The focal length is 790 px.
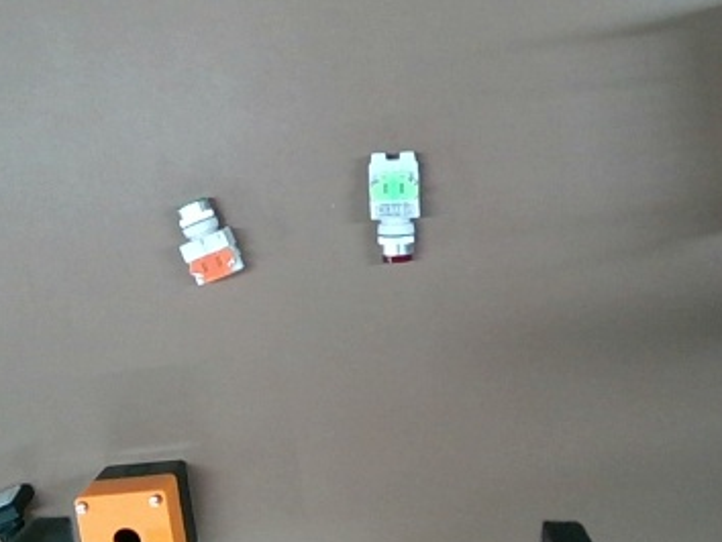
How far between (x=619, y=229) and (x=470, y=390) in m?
0.17

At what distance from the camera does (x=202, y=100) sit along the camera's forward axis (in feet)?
2.03

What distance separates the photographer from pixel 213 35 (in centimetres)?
61.0

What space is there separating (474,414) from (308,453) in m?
0.14

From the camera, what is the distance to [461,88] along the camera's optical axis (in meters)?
0.61

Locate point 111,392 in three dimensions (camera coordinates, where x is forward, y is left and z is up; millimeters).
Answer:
(654, 207, -100)

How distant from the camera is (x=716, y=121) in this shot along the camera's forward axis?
0.61m

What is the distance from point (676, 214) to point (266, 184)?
1.060ft

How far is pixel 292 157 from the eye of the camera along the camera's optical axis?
622 millimetres

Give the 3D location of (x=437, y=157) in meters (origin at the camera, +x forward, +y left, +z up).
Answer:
(0.619, -0.060, 0.089)

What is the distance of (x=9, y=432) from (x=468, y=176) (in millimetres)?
436

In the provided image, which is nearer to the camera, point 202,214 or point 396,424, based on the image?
point 202,214

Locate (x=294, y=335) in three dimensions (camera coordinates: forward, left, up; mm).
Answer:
(642, 54, -52)

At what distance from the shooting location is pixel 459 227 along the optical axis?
626 millimetres

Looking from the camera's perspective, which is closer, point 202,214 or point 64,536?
point 64,536

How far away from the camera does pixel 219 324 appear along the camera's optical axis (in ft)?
2.11

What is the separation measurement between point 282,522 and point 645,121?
0.44 m

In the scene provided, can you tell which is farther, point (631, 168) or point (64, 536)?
point (631, 168)

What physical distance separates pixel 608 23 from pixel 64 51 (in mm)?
422

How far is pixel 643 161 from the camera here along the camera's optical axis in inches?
24.20

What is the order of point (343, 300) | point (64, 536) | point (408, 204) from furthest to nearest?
point (343, 300) > point (408, 204) > point (64, 536)

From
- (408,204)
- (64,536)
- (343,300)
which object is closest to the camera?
(64,536)

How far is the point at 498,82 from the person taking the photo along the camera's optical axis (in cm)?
61.0
